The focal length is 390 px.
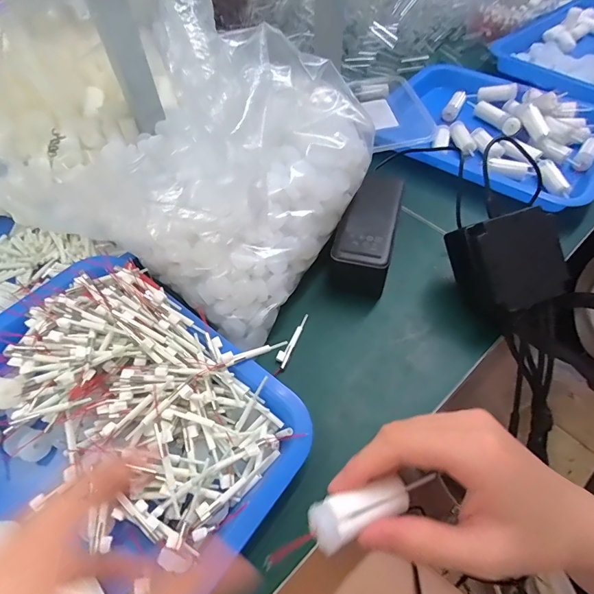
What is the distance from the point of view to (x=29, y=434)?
0.939 feet

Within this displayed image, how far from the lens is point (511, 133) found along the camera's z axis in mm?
483

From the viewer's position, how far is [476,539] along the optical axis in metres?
0.18

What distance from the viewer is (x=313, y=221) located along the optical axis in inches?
13.53

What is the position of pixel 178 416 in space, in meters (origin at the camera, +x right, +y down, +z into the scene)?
(-0.086, 0.086, 0.279)

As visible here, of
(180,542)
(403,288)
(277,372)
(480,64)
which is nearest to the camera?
(180,542)

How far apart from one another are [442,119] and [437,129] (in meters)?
0.08

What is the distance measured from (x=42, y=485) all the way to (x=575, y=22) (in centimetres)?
97.4

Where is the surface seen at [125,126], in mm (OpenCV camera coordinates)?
(-199, -197, 447)

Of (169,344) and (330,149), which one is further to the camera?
(330,149)

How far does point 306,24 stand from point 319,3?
0.14m

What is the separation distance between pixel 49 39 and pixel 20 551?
535 mm

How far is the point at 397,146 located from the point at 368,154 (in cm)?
13.3

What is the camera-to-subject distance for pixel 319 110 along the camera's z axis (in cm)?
35.5

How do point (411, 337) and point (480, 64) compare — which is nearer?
point (411, 337)

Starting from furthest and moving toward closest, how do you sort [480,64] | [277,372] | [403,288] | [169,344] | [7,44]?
1. [480,64]
2. [7,44]
3. [403,288]
4. [277,372]
5. [169,344]

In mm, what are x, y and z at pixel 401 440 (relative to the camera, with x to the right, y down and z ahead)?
(52, 71, 191)

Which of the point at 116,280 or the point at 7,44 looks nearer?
the point at 116,280

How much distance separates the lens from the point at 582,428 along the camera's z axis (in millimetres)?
973

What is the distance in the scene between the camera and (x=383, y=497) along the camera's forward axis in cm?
19.2

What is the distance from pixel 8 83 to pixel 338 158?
1.241 feet

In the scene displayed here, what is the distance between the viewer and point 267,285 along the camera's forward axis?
331mm

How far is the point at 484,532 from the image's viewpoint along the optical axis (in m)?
0.18
